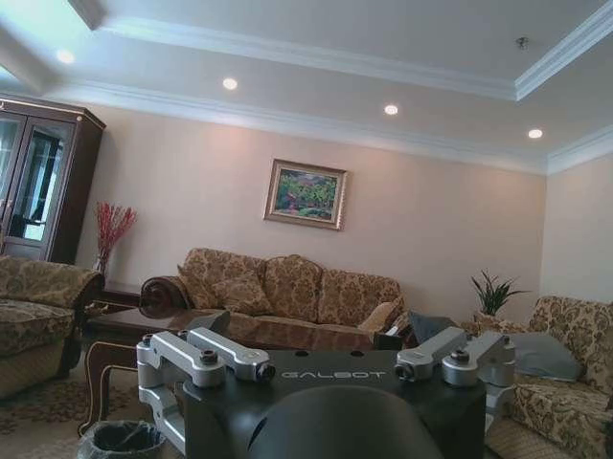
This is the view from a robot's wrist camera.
Measured from the camera, the surface at [550, 196] is 4.00 meters away.
The surface at [76, 306] is at a depth of 2.20 meters.
Looking through the camera, the surface at [493, 97] is about 3.08 meters away.
distance from the surface at [298, 185] to the surface at [76, 306] is roughly 2.33 meters
The distance between the lens and the surface at [298, 185] is 3.90 meters.
The distance from the camera to the surface at [200, 195] is 3.84 meters.
The distance separating the surface at [50, 150] and the surface at [550, 196] is roughly 5.05 meters.
Seen from the camera, the surface at [50, 150] lies at a depth of 3.44 meters.
